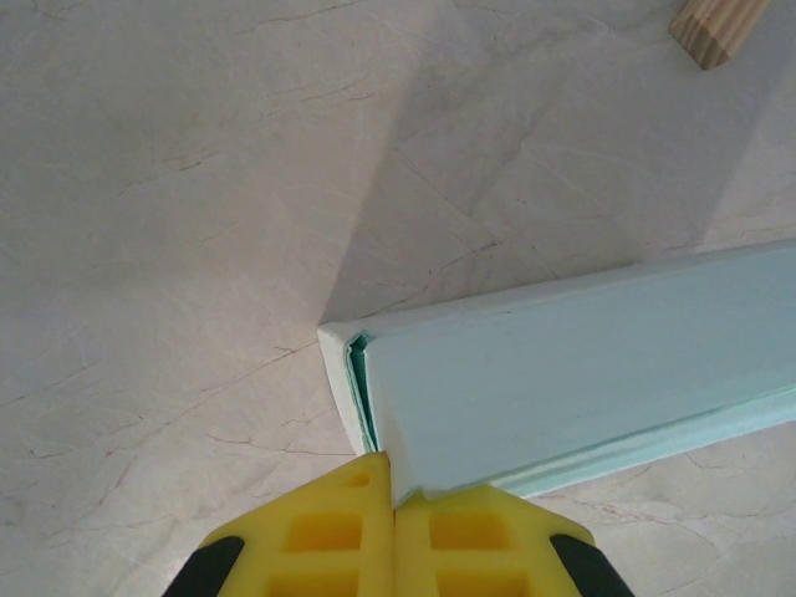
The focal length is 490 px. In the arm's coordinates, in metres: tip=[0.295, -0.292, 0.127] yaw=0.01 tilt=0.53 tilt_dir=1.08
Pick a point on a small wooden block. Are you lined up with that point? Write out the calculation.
Small wooden block: at (712, 27)
Spot straight below the gripper: (320, 389)
Gap right in the image ≈ 0.174 m
Gap up in the image ≈ 0.158 m
Image right, in the arm's axes = (cos(yaw), sin(yaw)) = (cos(0.01), sin(0.01)) = (1.000, 0.010)
Image up, in the arm's axes = (-sin(yaw), cos(yaw)) = (-0.010, 1.000)
Move = gap right * image right + gap up * image up = 0.174 * (1.000, 0.010) + 0.158 * (-0.010, 1.000) = (0.172, 0.160) m
Goal = tip + move = (0.295, -0.292) + (0.172, 0.160) = (0.467, -0.132) m
Distance to move = sqrt(0.172^2 + 0.160^2) = 0.235 m
Lined up (within 0.02 m)? 0.235 >= 0.02, so no
